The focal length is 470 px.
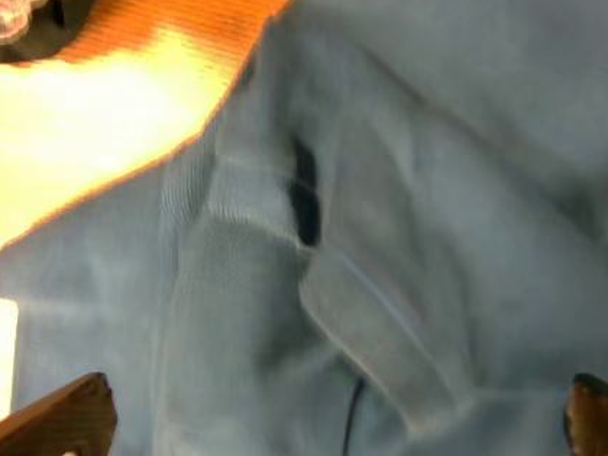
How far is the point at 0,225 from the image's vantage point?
196 millimetres

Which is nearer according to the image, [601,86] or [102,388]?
[102,388]

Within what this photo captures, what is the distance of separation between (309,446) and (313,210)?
10.7 cm

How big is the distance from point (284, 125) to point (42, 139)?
9.1 centimetres

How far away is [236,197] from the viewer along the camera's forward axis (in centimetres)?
18.1

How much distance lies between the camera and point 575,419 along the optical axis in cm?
8.8

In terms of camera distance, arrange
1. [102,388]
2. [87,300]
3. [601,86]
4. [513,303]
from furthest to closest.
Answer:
1. [87,300]
2. [513,303]
3. [601,86]
4. [102,388]

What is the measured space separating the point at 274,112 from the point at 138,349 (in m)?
0.120

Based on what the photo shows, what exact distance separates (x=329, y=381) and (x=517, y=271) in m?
0.092

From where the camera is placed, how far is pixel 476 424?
0.660 ft

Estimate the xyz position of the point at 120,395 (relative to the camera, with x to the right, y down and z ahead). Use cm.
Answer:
(-8.3, 7.7, 22.0)

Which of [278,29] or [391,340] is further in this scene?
[391,340]

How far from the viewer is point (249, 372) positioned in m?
0.201

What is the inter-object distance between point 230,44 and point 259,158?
41 mm

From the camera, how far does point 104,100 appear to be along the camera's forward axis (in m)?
0.176

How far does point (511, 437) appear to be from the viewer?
0.657 ft

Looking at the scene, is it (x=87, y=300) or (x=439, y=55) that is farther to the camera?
(x=87, y=300)

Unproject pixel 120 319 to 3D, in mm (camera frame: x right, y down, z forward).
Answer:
(-77, 39, 206)

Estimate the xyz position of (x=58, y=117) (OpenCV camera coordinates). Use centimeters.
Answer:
(-8.9, -4.0, 18.0)

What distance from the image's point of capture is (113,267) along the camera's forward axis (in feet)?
0.651

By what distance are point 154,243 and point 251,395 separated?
7.6 centimetres

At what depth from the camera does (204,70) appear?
17.0cm

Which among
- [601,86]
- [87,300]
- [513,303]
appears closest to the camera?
[601,86]
